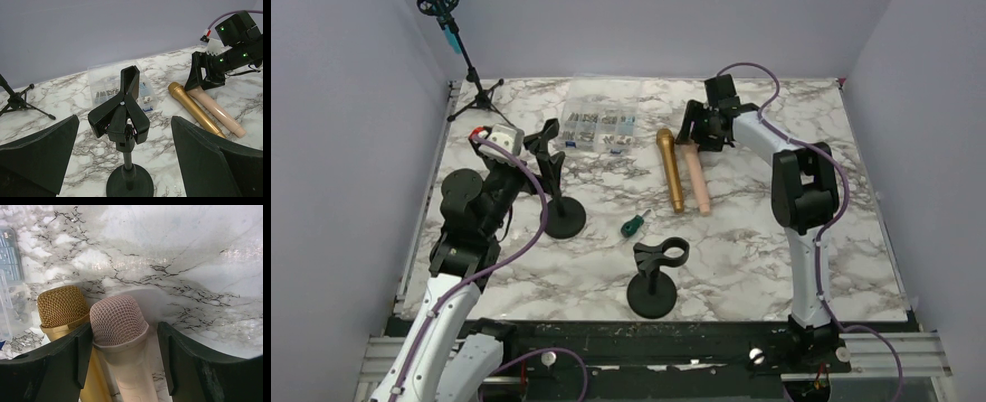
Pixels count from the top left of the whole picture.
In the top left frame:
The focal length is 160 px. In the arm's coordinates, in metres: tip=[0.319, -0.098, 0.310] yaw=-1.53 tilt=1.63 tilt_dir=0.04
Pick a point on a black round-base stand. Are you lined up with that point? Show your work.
Black round-base stand: pixel (123, 117)
Where the gripper would land if lowered straight down: (125, 120)
Error right in the picture: about -0.001 m
Error up in the picture: about -0.009 m
Picture right, in the arm's axes = (cos(yaw), sin(yaw)) = (cos(-1.53), sin(-1.53)) = (0.041, -0.999)
Picture up, in the arm's axes = (-sin(yaw), cos(yaw)) = (0.999, 0.041)
Move = error right * picture right + error up * picture up = -0.001 * (0.041, -0.999) + (-0.009) * (0.999, 0.041) = (-0.009, 0.001) m
New position = tip + move = (0.319, -0.098) + (-0.009, 0.001) = (0.310, -0.097) m
Distance to move = sqrt((-0.009)^2 + 0.001^2) = 0.009 m
Lined up (within 0.02 m)? 0.009 < 0.02, so yes
